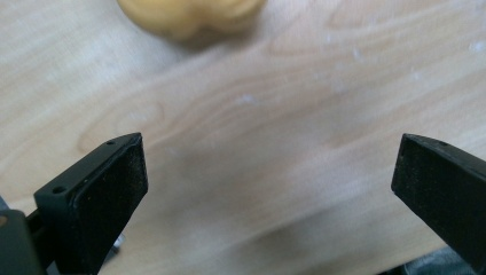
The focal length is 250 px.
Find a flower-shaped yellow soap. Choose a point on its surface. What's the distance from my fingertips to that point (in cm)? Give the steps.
Where the fingertips would meet: at (264, 154), depth ≈ 11.4 cm
Flower-shaped yellow soap: at (175, 17), depth ≈ 7.9 cm
Ahead = object depth - fingertip depth = 7.9 - 11.4 = -3.5 cm
Right of the fingertips ≈ -3.1 cm
Down from the fingertips ≈ -4.5 cm
Distance = sqrt(ahead^2 + right^2 + down^2) = sqrt((-3.5)^2 + (-3.1)^2 + (-4.5)^2) = 6.5 cm
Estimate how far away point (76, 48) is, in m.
0.108
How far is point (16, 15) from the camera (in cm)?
10.5
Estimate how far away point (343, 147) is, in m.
0.118
